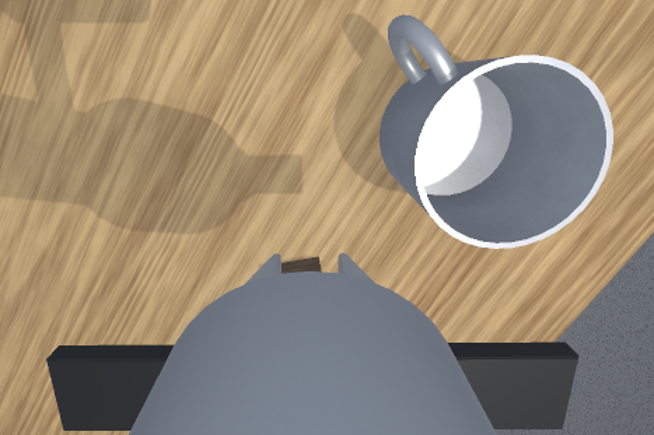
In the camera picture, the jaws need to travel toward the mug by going up.
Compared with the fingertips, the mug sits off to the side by 12 centimeters to the right.
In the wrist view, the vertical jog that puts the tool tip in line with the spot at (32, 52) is 9 centimeters up.
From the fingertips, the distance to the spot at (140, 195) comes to 16 centimeters.
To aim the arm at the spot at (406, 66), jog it 6 centimeters to the right and 8 centimeters up.
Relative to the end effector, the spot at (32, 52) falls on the left.
